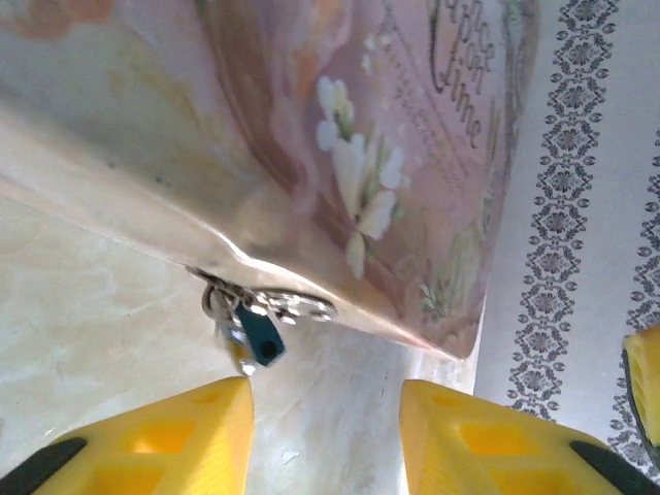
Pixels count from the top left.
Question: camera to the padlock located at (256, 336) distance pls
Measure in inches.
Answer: 4.1 inches.

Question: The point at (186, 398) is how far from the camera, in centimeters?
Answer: 7.9 centimeters.

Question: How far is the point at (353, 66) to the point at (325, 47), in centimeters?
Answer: 0.9 centimeters.

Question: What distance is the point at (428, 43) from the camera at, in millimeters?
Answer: 97 millimeters.

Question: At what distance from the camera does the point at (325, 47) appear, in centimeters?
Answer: 6.6 centimeters.

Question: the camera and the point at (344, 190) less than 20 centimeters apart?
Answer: Yes.

